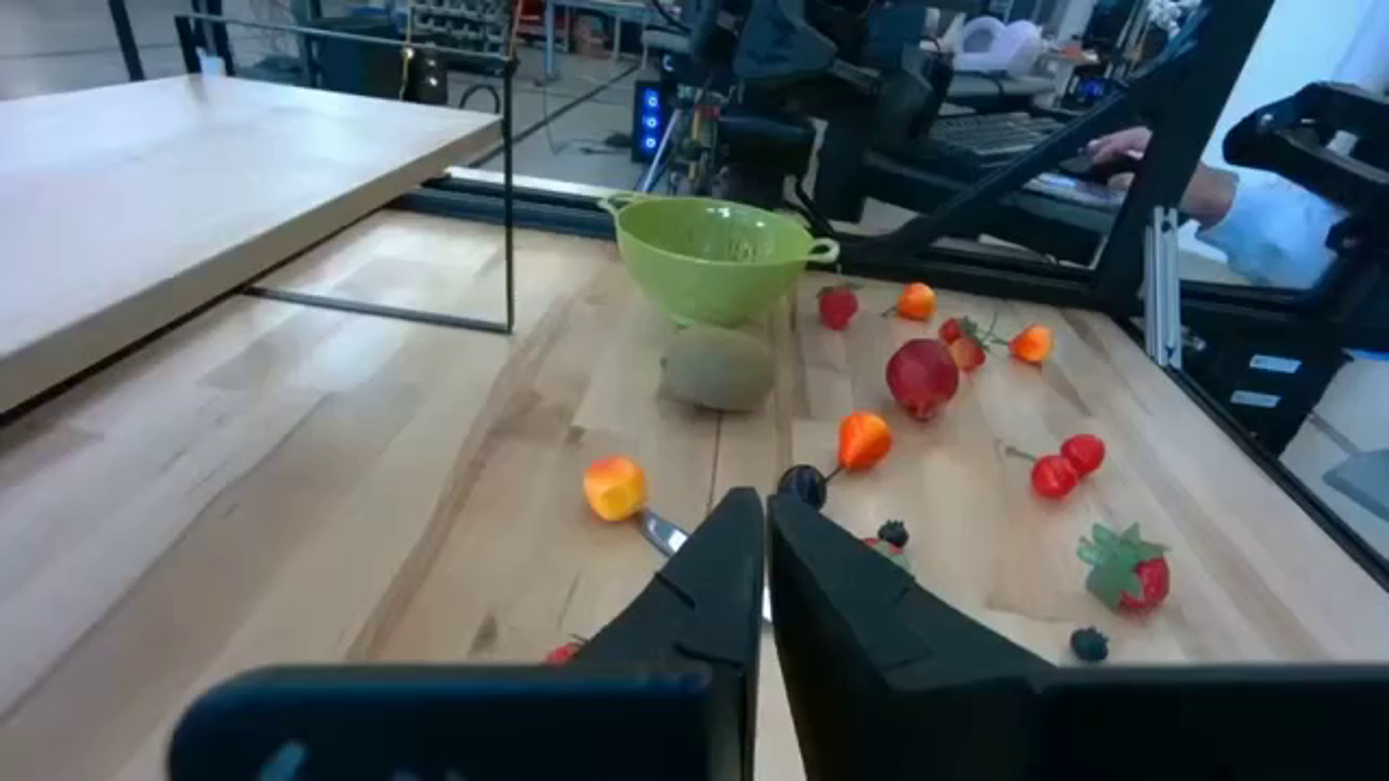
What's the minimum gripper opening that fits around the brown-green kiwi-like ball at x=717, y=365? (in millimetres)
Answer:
Roughly 47 millimetres.
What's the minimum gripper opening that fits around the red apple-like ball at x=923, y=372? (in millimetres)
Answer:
Roughly 45 millimetres.
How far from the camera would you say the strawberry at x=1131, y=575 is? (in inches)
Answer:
Its depth is about 12.9 inches.
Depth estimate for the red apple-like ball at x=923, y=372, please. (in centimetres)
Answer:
I'd say 45.5 centimetres.
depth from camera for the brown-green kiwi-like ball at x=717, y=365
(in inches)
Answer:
Maybe 16.8 inches.
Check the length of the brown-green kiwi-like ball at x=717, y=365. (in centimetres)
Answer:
I'd say 6.9 centimetres.
